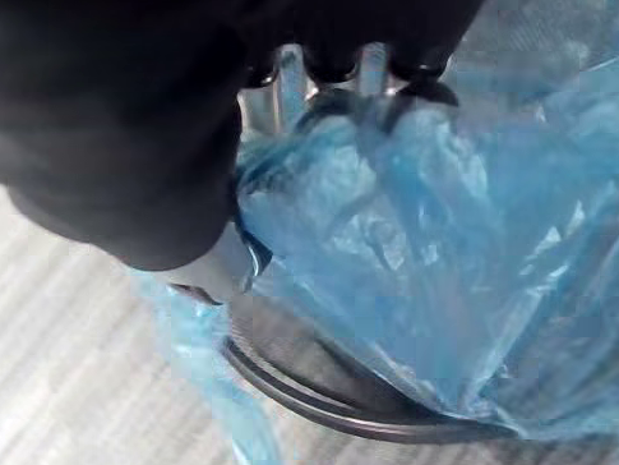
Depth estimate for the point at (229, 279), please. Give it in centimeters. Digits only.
8.9
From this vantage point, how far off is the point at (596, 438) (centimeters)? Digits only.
13.4
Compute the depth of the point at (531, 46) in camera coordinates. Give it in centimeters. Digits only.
15.4
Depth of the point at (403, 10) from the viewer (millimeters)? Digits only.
63
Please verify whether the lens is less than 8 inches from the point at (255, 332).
Yep
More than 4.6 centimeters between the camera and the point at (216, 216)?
Yep
